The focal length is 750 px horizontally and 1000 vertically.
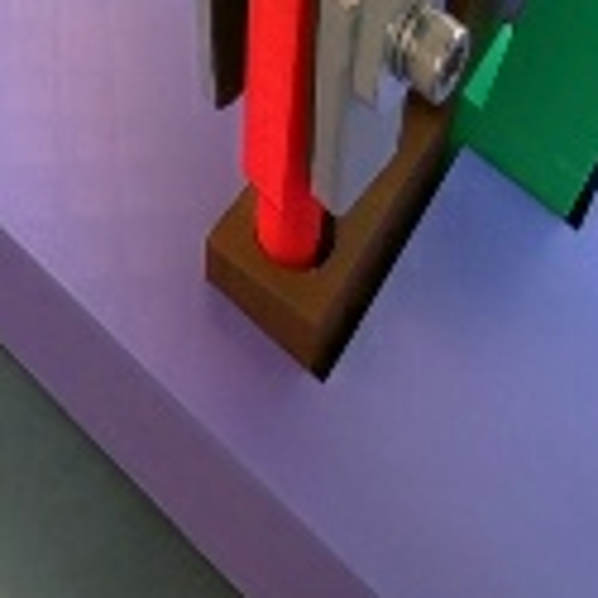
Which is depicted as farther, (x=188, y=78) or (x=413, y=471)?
(x=188, y=78)

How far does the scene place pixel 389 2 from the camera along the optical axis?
0.364 feet

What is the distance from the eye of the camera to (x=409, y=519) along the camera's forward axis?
0.16 meters

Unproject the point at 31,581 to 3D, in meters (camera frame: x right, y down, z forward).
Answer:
(-0.069, 0.054, 0.189)

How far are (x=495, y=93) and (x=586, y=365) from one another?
5.6 centimetres

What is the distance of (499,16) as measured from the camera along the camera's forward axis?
0.20 meters

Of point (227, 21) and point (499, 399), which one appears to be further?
point (499, 399)

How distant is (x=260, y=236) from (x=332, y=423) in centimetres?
3.4

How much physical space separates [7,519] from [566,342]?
14.7 cm

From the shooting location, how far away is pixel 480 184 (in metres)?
0.20

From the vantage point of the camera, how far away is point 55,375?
0.647 feet

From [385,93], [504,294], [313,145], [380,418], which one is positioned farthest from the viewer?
[504,294]

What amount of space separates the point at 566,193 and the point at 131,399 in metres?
0.12

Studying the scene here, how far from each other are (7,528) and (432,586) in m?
0.11

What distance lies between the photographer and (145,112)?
19.1 centimetres

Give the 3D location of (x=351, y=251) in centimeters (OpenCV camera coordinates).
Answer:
(1.2, -0.8, 17.1)

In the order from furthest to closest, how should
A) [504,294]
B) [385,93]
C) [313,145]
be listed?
[504,294] > [313,145] > [385,93]

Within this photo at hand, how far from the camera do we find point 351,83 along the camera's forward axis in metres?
0.12

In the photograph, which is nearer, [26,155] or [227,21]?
[227,21]

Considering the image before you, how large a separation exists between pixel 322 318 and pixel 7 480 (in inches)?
3.86

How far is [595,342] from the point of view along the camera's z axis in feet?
0.61

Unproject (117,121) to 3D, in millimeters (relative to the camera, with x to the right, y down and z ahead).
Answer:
(-47, -34, 188)

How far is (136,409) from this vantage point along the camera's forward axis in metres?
0.17
